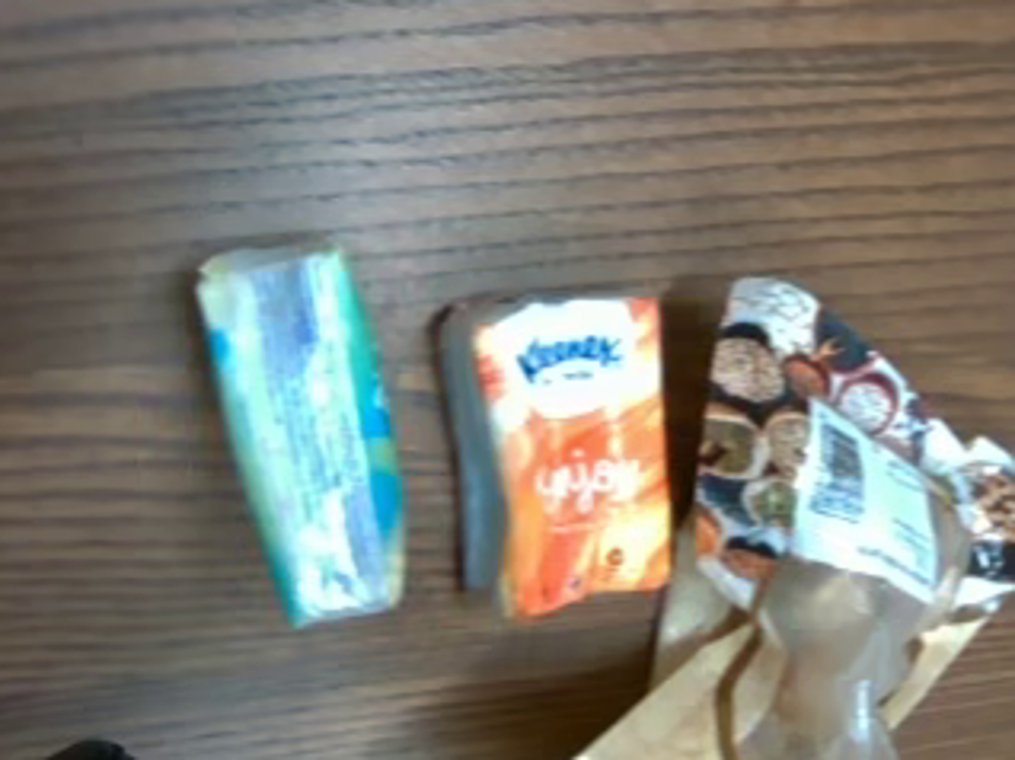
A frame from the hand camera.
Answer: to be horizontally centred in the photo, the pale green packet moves right.
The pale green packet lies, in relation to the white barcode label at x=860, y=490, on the left side of it in the image.
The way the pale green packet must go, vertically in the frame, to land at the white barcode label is down.
